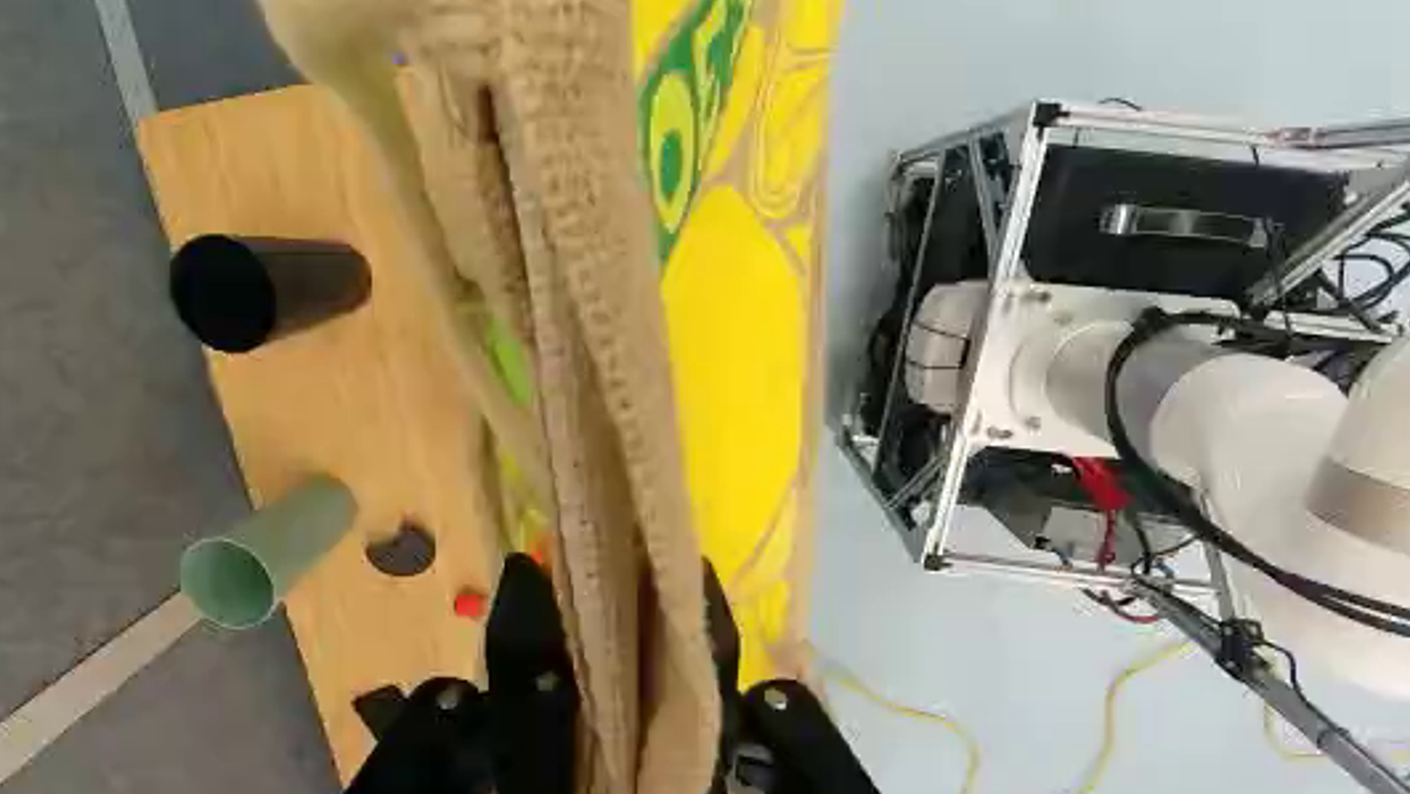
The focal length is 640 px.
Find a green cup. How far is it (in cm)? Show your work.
Pixel: (240, 574)
Opposite edges: (252, 516), (291, 586)
Size in the image = √((291 − 252)² + (586 − 516)²) = 80 px
Actual size ≈ 7.3 cm
Depth = focal length × actual size ÷ size in the image = 640 × 7.3 ÷ 80 = 58.4 cm
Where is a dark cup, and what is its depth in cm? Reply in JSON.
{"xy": [245, 290], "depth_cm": 54.0}
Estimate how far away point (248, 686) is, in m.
0.75
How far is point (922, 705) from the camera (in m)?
1.52
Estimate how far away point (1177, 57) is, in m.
1.05
